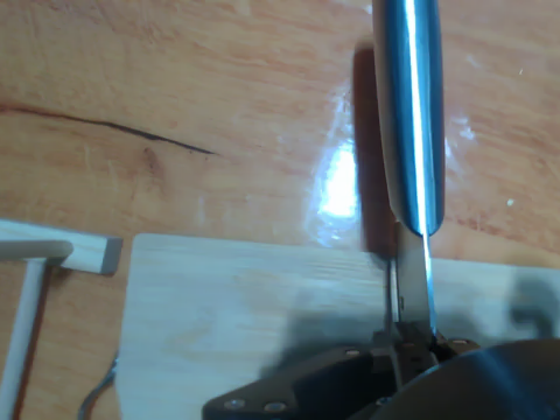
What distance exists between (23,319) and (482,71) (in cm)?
27.5

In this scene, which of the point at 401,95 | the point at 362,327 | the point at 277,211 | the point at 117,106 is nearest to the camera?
the point at 401,95

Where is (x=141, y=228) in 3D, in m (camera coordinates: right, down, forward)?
(-0.074, 0.010, 0.292)

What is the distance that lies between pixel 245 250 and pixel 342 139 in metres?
0.08

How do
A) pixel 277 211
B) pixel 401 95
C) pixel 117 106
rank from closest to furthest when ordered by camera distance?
pixel 401 95, pixel 277 211, pixel 117 106

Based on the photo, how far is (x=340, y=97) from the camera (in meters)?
0.29

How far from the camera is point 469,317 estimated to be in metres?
0.25

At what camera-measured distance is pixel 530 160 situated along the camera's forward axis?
0.27 meters

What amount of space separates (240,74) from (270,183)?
0.213ft

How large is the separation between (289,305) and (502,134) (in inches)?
5.70

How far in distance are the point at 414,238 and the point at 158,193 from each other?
0.16 m

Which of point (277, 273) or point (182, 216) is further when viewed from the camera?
point (182, 216)

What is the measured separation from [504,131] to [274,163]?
12.5 cm

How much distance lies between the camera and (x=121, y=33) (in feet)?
1.02

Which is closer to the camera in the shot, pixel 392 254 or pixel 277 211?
pixel 392 254

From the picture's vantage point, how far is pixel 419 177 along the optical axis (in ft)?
0.56

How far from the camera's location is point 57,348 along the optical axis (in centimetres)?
28.7

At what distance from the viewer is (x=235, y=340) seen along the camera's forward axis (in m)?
0.26

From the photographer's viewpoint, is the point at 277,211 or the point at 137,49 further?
the point at 137,49

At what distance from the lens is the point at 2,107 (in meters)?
0.31

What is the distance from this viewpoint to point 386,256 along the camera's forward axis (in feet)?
0.85

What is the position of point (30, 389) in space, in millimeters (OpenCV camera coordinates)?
(-128, 92, 285)

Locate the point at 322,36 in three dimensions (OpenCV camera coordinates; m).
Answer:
(0.024, -0.097, 0.296)
